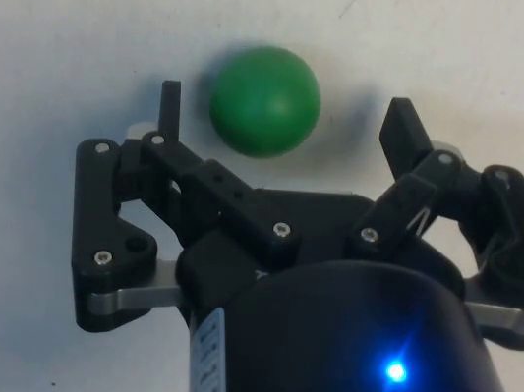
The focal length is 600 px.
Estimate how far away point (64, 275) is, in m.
0.327
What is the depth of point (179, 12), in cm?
23.1
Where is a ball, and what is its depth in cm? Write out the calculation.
Pixel: (265, 100)
Edges: (208, 101), (320, 101)
Apparent size = 320 - 208 = 112 px
Actual size ≈ 4.2 cm
Depth = focal length × actual size / apparent size = 600 × 4.2 / 112 = 22.5 cm
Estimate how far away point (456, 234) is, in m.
0.318
